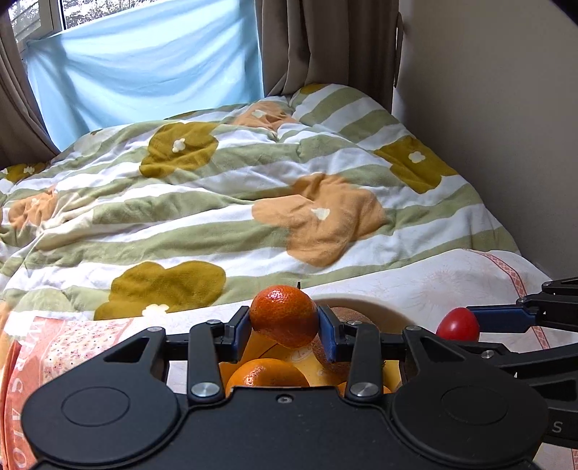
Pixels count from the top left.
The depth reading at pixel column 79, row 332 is 24.1 centimetres.
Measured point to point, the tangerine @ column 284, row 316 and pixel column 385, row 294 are 16.4 centimetres apart.
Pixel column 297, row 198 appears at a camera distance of 60.8 centimetres.
